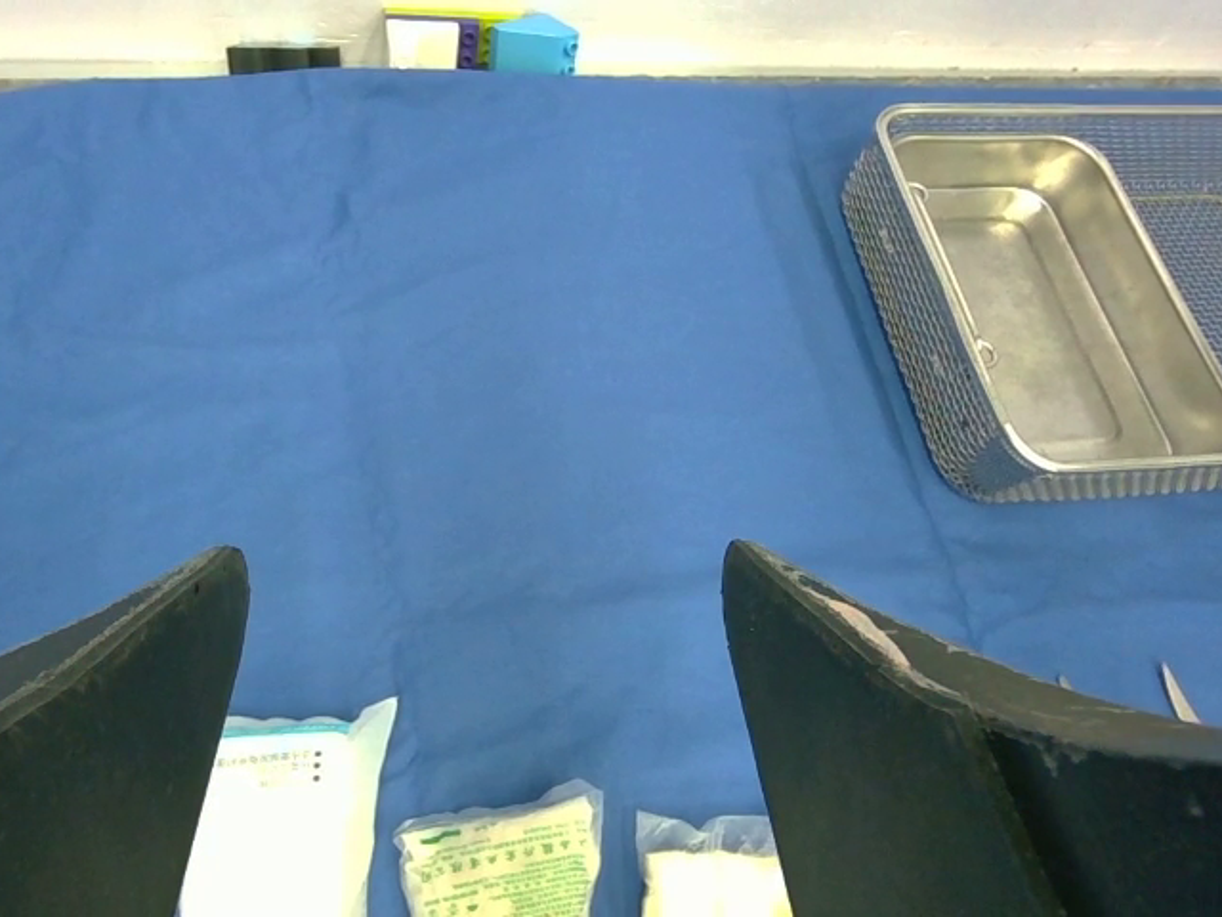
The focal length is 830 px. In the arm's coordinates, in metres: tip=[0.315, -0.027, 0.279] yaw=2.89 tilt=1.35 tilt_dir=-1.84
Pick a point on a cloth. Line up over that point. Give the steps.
Cloth: pixel (415, 329)
Where the gripper would land: (437, 756)
Error right in the picture ≈ -0.020 m
Error up in the picture ≈ 0.233 m
Picture right, in the arm's axes = (cos(yaw), sin(yaw)) = (cos(2.89), sin(2.89)) = (-0.969, 0.249)
Picture up, in the arm's axes = (-sin(yaw), cos(yaw)) = (-0.249, -0.969)
Move = error right * picture right + error up * picture up = -0.020 * (-0.969, 0.249) + 0.233 * (-0.249, -0.969) = (-0.039, -0.231) m
Target = tip + move = (0.315, -0.027) + (-0.039, -0.231) = (0.276, -0.258) m
Length of the move = sqrt((-0.039)^2 + (-0.231)^2) = 0.234 m
Lined up before moving (within 0.02 m)? 0.234 >= 0.02, so no
